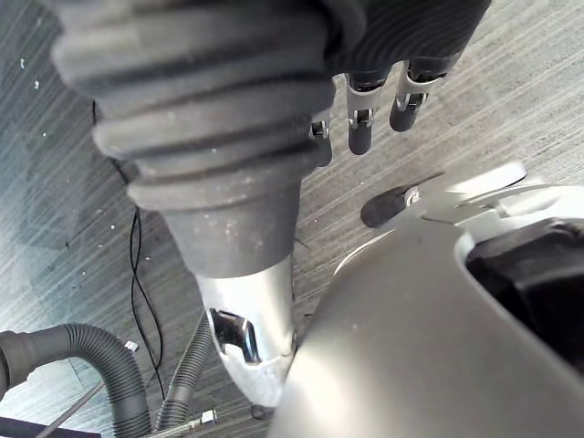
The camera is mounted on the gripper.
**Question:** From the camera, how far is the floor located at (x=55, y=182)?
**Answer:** Depth: 86 cm.

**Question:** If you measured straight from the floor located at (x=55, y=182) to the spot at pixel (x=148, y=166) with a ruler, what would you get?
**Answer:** Straight line: 107 cm.

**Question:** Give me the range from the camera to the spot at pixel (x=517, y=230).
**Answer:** Close to 9 cm.

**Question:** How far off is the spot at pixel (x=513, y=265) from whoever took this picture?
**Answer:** Approximately 7 cm.

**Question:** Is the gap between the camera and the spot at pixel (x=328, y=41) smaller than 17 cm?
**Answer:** yes

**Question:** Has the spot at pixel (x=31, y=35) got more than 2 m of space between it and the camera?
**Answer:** no

